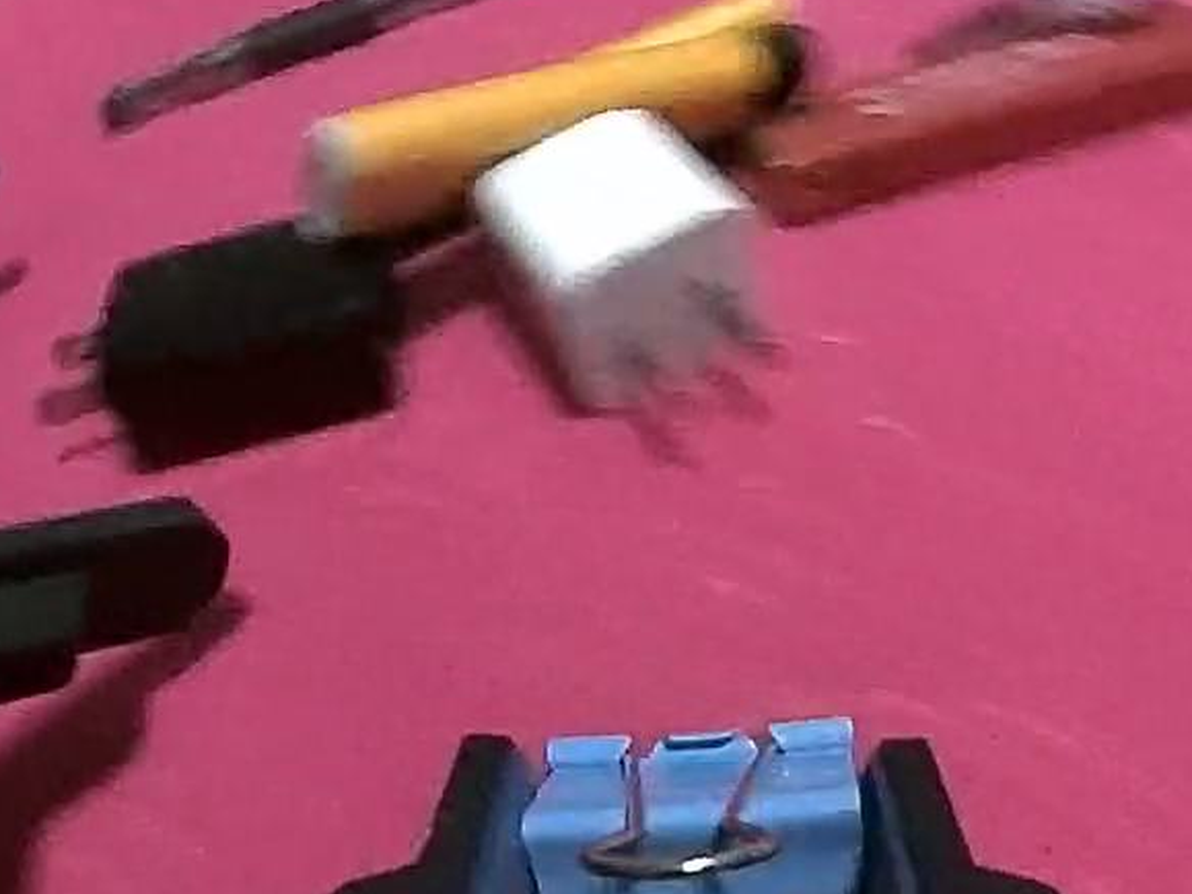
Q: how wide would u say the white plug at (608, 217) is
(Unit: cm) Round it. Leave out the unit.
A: 3
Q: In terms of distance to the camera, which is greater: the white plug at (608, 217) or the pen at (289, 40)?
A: pen
